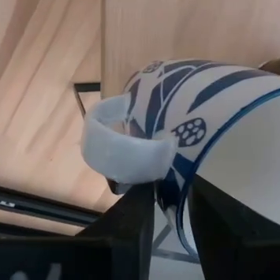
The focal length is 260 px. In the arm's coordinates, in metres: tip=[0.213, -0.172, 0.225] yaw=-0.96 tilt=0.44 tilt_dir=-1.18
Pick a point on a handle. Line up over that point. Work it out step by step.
Handle: pixel (123, 150)
Spot straight below the gripper: (74, 75)
Error right in the image ~ -0.020 m (as if seen from straight overhead; perspective puts the point's pixel right of the landing spot)
Error up in the image ~ 0.017 m (as if seen from straight overhead; perspective puts the point's pixel below the landing spot)
Image right, in the arm's axes = (cos(yaw), sin(yaw)) = (cos(-0.96), sin(-0.96)) = (0.574, -0.819)
Image up, in the arm's axes = (-sin(yaw), cos(yaw)) = (0.819, 0.574)
Move = error right * image right + error up * image up = -0.020 * (0.574, -0.819) + 0.017 * (0.819, 0.574) = (0.002, 0.026) m
Target = tip + move = (0.213, -0.172) + (0.002, 0.026) = (0.215, -0.146) m
Length of the move = sqrt(0.002**2 + 0.026**2) = 0.026 m
Lined up to begin with (within 0.02 m)? 0.026 >= 0.02, so no
